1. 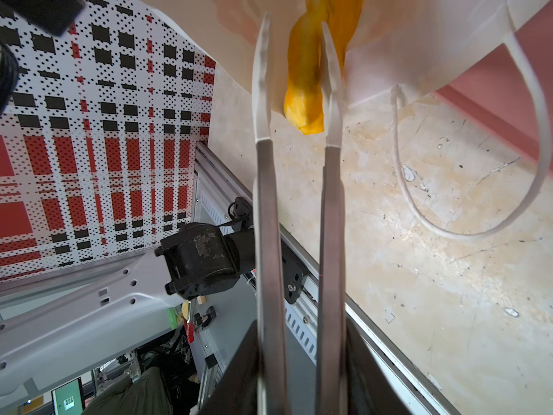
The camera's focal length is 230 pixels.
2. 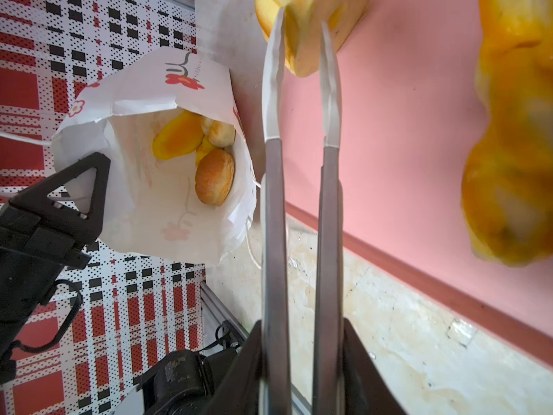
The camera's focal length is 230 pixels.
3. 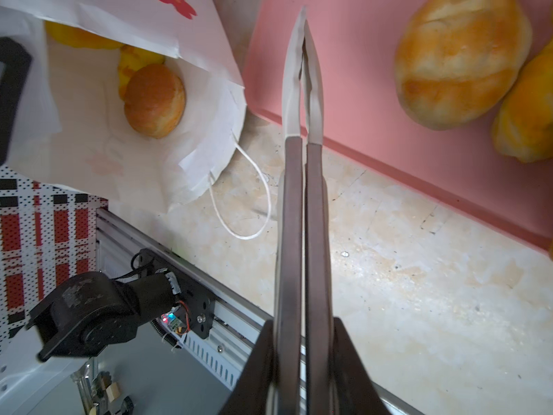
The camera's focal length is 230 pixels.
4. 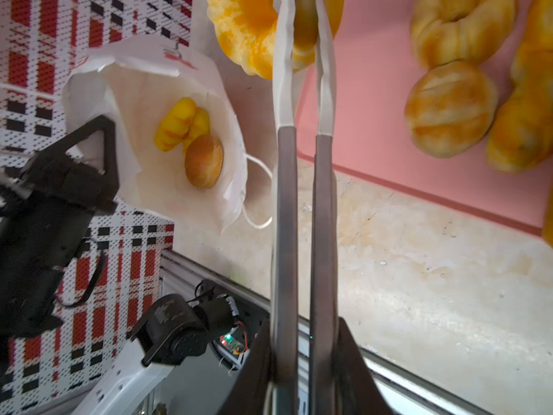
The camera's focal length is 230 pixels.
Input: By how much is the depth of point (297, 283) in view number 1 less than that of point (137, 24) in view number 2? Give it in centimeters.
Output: 26.5
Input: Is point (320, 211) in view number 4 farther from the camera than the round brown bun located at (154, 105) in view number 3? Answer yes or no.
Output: no
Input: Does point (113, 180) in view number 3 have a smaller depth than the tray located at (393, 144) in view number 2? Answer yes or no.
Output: no
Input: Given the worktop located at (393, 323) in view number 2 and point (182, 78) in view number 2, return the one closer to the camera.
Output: worktop located at (393, 323) in view number 2
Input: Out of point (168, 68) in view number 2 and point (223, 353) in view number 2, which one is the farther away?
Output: point (223, 353) in view number 2
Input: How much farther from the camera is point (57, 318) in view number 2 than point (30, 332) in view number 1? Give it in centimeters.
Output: 29.1
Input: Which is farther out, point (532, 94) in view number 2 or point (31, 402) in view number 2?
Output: point (31, 402) in view number 2
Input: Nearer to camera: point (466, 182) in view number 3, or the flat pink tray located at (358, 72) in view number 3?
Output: point (466, 182) in view number 3
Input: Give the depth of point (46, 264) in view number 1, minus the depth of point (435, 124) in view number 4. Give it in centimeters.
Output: 33.8
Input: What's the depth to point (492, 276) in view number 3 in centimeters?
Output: 16.0
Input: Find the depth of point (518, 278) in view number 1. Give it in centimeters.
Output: 15.4
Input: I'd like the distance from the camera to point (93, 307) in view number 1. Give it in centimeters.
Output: 28.2
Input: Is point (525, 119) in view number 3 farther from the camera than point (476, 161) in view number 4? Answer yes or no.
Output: no
